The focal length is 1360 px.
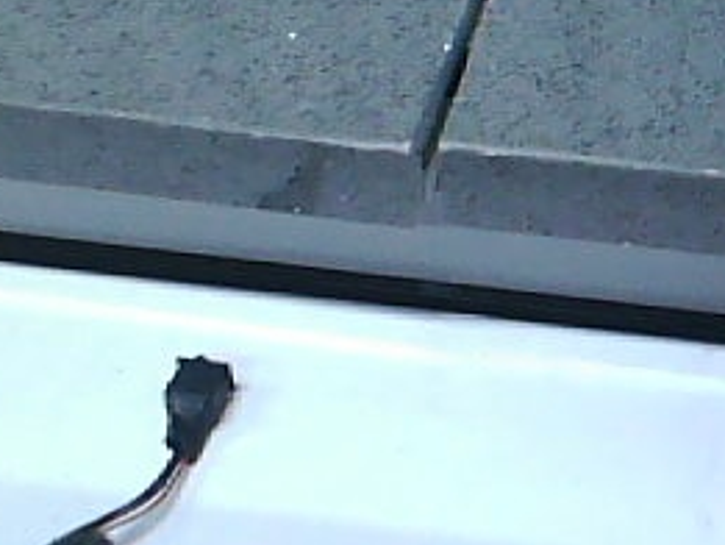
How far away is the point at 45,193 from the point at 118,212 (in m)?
0.03

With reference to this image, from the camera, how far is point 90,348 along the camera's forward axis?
0.56 meters

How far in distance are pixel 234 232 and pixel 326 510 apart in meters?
0.13

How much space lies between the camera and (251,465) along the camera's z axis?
505 millimetres

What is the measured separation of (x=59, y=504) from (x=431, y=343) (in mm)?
148

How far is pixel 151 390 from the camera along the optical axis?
0.54m

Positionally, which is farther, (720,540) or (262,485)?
(262,485)

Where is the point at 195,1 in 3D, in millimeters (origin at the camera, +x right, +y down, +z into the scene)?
(-65, -107, 550)

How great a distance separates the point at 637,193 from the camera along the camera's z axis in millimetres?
466

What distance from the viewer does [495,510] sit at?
0.48m

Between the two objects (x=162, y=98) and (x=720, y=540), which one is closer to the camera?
(x=720, y=540)

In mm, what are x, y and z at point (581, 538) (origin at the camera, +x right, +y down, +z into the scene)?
(76, 92, 469)

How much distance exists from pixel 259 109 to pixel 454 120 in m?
0.07

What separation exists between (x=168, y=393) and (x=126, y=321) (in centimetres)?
5.7

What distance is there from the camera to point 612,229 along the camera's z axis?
48.1cm

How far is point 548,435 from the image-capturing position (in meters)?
0.50

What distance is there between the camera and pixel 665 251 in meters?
0.50

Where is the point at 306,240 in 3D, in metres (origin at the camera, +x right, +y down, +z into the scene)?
(-0.022, -0.013, 0.550)

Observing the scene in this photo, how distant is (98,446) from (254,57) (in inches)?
6.09

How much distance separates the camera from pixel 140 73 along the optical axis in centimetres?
52.0
